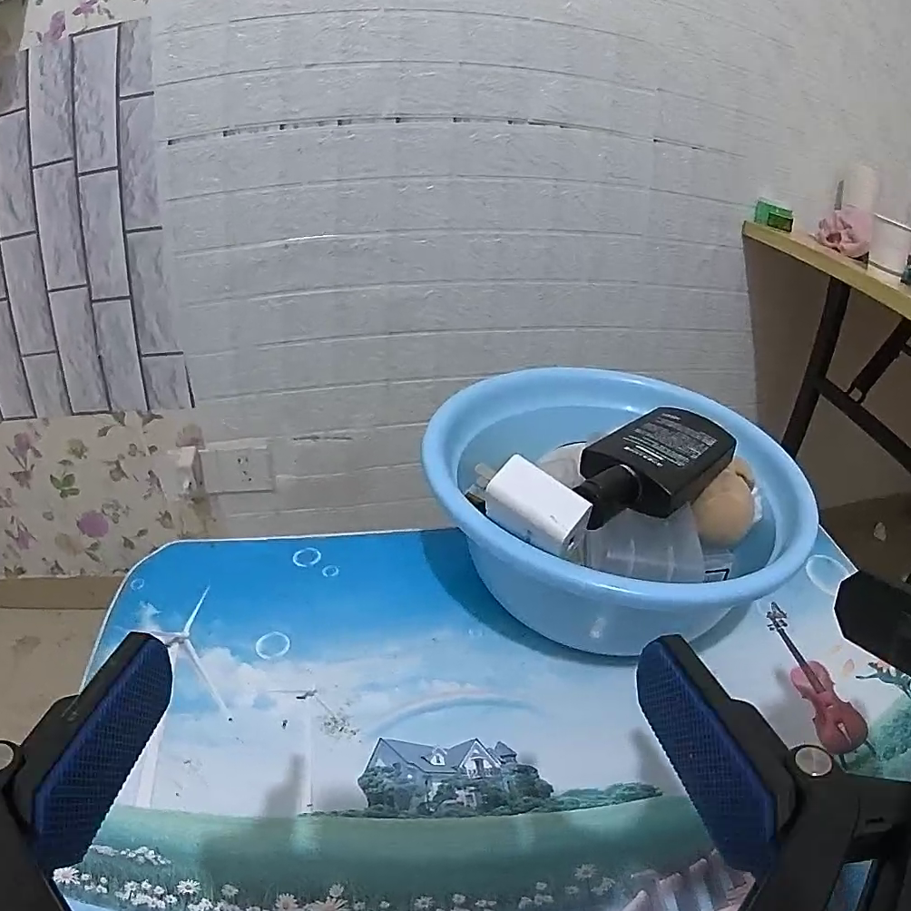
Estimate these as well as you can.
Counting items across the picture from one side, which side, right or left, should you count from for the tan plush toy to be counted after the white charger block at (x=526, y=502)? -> left
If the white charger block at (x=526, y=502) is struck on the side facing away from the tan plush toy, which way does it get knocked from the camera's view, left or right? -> right
